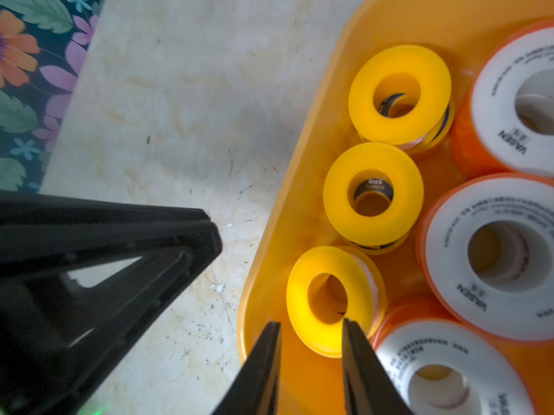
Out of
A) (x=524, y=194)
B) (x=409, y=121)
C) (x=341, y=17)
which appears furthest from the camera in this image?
(x=341, y=17)

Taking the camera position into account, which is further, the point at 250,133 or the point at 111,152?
the point at 111,152

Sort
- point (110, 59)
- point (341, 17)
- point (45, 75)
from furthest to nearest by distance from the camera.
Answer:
point (45, 75) → point (110, 59) → point (341, 17)

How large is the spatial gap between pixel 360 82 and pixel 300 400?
0.172 meters

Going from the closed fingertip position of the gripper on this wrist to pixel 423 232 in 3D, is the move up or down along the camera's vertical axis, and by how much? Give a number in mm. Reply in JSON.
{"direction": "up", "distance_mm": 37}

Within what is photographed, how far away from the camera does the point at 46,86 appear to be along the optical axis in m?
0.429

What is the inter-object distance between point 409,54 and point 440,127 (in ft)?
0.143

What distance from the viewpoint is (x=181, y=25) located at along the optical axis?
299mm

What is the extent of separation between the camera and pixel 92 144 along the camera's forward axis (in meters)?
0.356

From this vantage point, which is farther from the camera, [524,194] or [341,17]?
[341,17]

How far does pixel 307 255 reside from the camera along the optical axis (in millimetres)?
135

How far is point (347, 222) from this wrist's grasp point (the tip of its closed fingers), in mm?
61

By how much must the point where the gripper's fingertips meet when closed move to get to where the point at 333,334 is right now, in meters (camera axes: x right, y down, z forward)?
(0.020, 0.015, 0.029)

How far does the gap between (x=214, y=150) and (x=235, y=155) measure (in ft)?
0.092

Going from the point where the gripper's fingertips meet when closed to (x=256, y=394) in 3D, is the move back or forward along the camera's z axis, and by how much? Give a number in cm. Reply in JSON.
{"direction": "back", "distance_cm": 3.4}

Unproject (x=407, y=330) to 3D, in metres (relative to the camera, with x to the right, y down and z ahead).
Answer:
(0.063, 0.055, 0.107)

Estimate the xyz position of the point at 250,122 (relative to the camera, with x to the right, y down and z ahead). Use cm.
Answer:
(-2.4, -7.9, 23.5)

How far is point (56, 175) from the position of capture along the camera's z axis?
1.277 ft

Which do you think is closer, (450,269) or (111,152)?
(450,269)

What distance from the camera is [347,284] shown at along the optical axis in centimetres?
12.3

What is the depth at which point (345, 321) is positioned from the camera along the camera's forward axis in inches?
3.59

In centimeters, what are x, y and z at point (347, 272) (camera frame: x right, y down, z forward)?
(3.9, 3.3, 12.3)

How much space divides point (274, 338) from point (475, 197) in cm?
11.0

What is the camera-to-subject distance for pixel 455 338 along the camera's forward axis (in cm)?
10.0

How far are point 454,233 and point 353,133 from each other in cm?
8.3

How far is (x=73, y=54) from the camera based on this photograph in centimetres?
43.4

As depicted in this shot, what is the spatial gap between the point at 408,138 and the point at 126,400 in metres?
0.356
